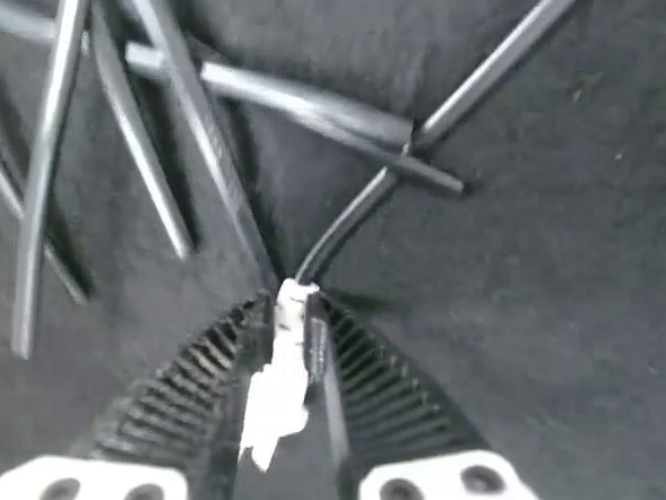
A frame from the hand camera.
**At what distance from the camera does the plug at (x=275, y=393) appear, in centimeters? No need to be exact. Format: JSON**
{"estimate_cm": 13}

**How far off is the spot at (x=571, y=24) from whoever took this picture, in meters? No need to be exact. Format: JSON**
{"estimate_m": 0.09}

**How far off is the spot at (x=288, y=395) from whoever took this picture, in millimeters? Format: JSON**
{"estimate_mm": 130}

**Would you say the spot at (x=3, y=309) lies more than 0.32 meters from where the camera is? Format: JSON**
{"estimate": false}

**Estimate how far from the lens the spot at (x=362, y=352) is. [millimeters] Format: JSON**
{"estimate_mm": 106}

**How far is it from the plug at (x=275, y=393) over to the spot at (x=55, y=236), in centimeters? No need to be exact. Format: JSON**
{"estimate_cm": 7}

